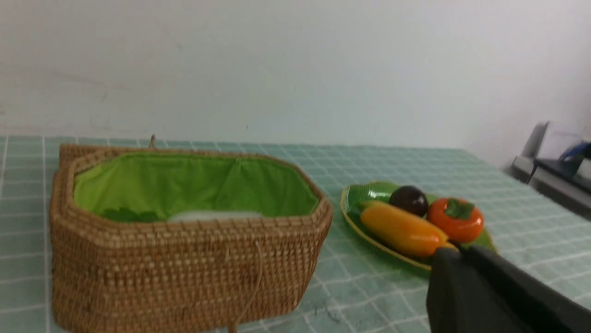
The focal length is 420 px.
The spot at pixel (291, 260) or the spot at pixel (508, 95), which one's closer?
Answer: the spot at pixel (291, 260)
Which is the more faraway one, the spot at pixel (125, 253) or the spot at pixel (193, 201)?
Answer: the spot at pixel (193, 201)
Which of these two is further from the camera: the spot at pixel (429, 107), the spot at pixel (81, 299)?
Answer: the spot at pixel (429, 107)
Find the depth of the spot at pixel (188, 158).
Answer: 19.2 inches
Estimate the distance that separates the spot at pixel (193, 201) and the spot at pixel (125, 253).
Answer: 7.4 inches
